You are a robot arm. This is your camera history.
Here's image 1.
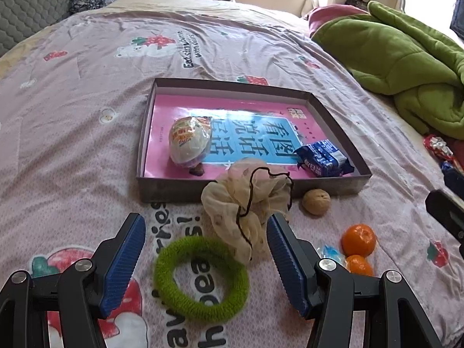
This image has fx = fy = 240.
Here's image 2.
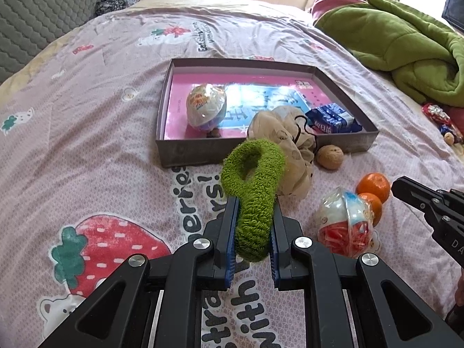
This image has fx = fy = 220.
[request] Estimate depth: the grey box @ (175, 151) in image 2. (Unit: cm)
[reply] About 20.7 cm
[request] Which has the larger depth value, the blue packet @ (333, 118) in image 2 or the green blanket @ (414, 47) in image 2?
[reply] The green blanket
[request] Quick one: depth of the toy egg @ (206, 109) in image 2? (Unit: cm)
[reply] About 22.5 cm
